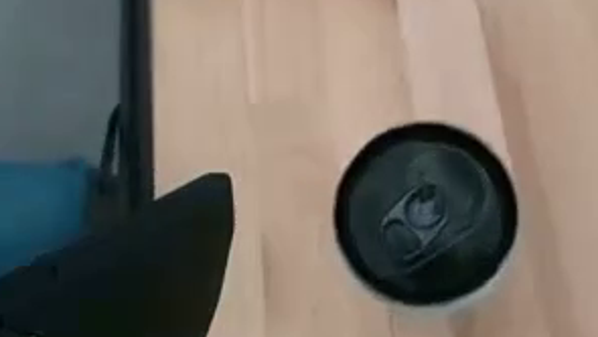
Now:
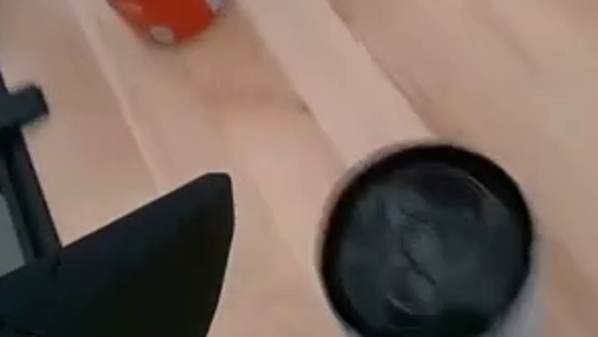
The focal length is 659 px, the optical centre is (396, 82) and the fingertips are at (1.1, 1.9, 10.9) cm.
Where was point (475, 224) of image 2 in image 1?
[471, 212]
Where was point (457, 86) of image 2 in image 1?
[534, 44]
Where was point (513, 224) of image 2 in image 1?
[499, 226]
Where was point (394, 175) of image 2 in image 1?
[426, 143]
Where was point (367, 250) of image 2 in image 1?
[379, 193]
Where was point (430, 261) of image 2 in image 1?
[423, 226]
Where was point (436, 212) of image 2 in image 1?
[446, 189]
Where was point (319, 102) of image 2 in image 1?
[407, 3]
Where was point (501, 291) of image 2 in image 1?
[473, 269]
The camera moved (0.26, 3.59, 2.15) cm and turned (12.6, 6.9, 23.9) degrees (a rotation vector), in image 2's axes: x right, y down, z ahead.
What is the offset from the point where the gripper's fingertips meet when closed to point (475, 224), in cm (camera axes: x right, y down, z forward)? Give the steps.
Match in image 1: (471, 212)
Lens distortion: small
Corrected for the turn = (471, 212) rotated by (-12.6, -6.9, -23.9) degrees = (475, 337)
Shift in y = 337 - 224 = 113 px
Pixels from centre = 337 - 82 = 255 px
Depth = (focal length * move down - pixels from centre * move ahead) / shift = (659 * 3.59 - 255 * 2.15) / 113 = (2365.81 - 548.25) / 113 = 1817.56 / 113 = 16.1 cm
Right of the camera = (x - centre x) * depth / focal length = (475 - 396) * 16.1 / 659 = 1.9 cm
Down from the camera = (y - centre y) * depth / focal length = (224 - 82) * 16.1 / 659 = 3.5 cm
Offset = (right, down, depth) - fingertips = (1.9, 3.5, 16.1) - (1.1, 1.9, 10.9) = (0.8, 1.6, 5.2) cm
If I closed now, would that point be between the fingertips? no
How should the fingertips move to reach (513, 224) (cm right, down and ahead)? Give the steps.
Match in image 1: (499, 226)
Lens distortion: small
Corrected for the turn = (499, 226) rotated by (-12.6, -6.9, -23.9) degrees = (508, 338)
Shift in y = 338 - 224 = 114 px
Pixels from centre = 338 - 82 = 256 px
Depth = (focal length * move down - pixels from centre * move ahead) / shift = (659 * 3.59 - 256 * 2.15) / 114 = (2365.81 - 550.4) / 114 = 1815.41 / 114 = 15.9 cm
Right of the camera = (x - centre x) * depth / focal length = (513 - 396) * 15.9 / 659 = 2.8 cm
Down from the camera = (y - centre y) * depth / focal length = (224 - 82) * 15.9 / 659 = 3.4 cm
Offset = (right, down, depth) - fingertips = (2.8, 3.4, 15.9) - (1.1, 1.9, 10.9) = (1.7, 1.5, 5.0) cm
If I closed now, would that point be between the fingertips? no
